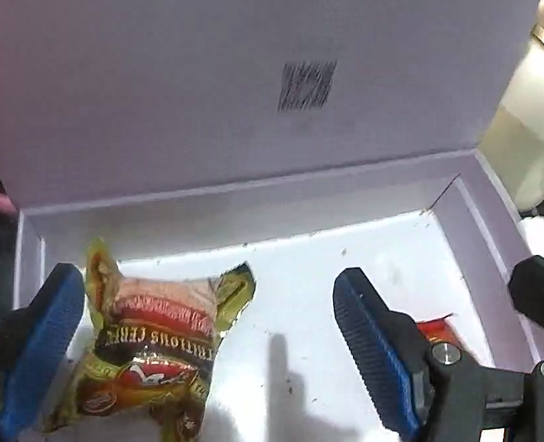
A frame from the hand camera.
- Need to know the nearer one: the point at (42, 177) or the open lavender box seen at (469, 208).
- The point at (42, 177).
